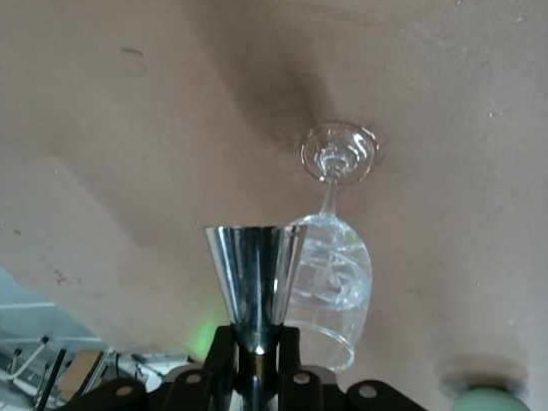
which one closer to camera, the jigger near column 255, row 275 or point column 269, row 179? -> The jigger near column 255, row 275
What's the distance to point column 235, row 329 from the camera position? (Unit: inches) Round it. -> About 6 in
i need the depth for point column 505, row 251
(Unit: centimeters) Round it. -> About 40 cm
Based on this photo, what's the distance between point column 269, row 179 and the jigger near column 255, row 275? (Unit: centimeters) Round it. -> About 27 cm
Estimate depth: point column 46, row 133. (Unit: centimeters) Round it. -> About 43 cm
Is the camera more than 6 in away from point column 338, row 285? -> Yes
